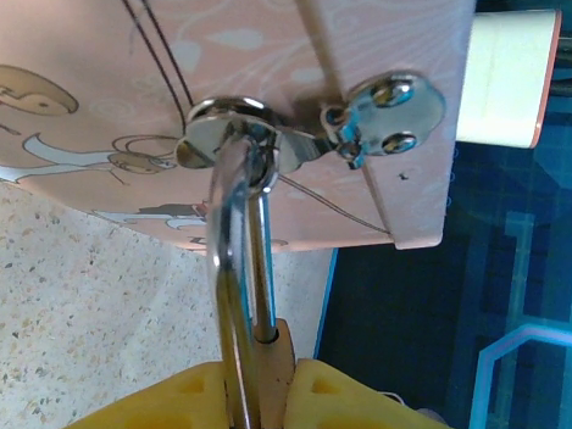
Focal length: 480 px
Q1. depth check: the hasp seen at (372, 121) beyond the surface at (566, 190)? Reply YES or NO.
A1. NO

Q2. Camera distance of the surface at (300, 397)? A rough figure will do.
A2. 8 cm

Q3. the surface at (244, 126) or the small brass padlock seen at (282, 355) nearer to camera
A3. The surface at (244, 126)

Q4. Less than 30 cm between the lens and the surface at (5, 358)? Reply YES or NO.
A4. YES

